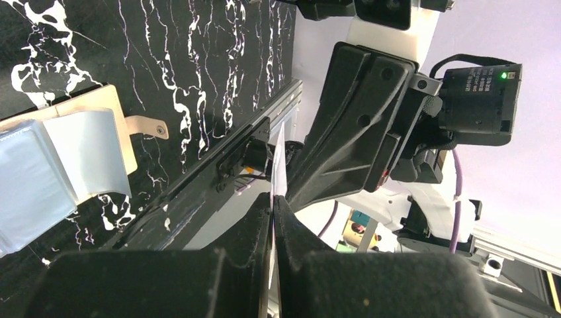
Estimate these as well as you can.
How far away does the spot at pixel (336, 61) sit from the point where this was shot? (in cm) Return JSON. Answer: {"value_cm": 20}
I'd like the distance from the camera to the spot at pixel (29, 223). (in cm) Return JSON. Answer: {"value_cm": 24}
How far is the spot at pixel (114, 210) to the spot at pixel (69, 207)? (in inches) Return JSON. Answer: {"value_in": 3}
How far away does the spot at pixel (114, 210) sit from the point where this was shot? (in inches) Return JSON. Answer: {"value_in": 13}
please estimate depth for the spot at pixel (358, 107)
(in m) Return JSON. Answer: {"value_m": 0.19}
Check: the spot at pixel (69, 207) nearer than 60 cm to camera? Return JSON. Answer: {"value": true}
